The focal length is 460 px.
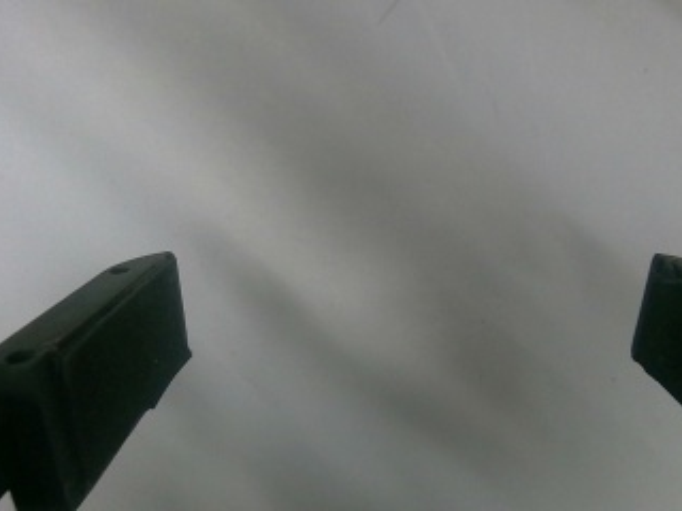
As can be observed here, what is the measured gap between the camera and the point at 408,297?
0.124 metres

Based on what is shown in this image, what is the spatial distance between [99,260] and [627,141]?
0.152 m

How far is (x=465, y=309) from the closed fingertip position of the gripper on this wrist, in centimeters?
2.4

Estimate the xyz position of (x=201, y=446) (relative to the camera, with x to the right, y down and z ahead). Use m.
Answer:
(-0.034, 0.047, 0.116)

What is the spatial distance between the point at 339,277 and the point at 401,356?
0.087 ft

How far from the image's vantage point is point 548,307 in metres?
0.127

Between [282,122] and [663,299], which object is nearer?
[663,299]

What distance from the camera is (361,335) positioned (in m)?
0.122

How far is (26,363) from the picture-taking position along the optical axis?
5.4 centimetres

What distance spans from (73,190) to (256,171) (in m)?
0.046

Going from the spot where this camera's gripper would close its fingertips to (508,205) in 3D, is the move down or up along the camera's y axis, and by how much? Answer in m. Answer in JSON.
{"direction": "up", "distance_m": 0.023}

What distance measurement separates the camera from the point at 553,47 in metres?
0.136

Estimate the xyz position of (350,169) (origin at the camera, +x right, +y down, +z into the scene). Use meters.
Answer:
(0.003, -0.024, 0.127)

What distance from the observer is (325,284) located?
12.3 centimetres

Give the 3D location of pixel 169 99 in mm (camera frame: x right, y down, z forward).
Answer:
(-45, -42, 125)

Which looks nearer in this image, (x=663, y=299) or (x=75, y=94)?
(x=663, y=299)

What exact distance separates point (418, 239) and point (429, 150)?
0.026 metres

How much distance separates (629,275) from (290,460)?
0.108m

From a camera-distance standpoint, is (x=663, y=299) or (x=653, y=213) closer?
(x=663, y=299)

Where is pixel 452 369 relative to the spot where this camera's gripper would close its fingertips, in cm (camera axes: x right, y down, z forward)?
(1.4, 2.2, 1.1)

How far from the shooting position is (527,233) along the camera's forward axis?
12.9 centimetres

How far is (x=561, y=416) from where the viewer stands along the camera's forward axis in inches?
4.87

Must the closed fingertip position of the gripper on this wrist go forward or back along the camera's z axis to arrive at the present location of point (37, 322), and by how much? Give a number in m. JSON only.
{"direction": "back", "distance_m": 0.048}

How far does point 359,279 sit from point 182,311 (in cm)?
5.0

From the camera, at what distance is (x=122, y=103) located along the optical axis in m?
0.124
